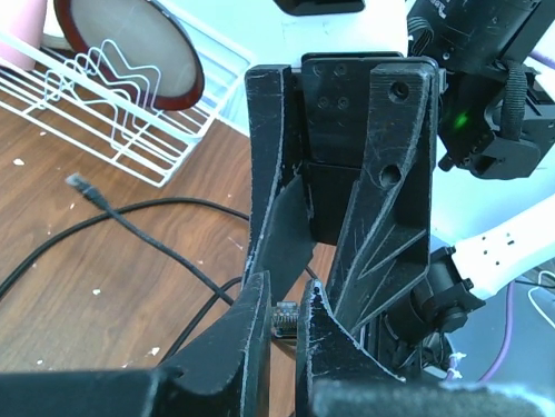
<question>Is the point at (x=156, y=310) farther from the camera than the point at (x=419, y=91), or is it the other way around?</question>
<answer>The more distant is the point at (x=156, y=310).</answer>
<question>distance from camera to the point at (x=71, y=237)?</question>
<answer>About 0.471 meters.</answer>
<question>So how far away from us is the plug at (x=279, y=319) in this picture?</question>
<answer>The depth is 0.142 meters.</answer>
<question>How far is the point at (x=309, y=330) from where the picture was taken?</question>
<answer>Depth: 0.095 meters.</answer>
